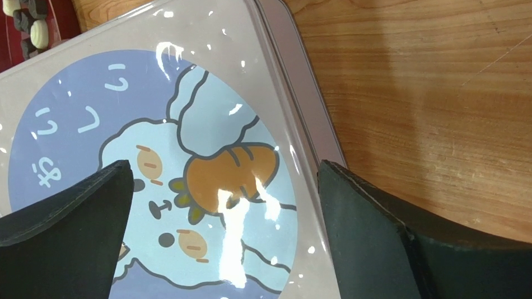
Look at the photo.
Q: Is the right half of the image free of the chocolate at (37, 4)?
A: yes
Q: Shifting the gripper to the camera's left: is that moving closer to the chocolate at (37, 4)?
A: yes
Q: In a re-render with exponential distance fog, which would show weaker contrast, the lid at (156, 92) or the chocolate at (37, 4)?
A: the chocolate
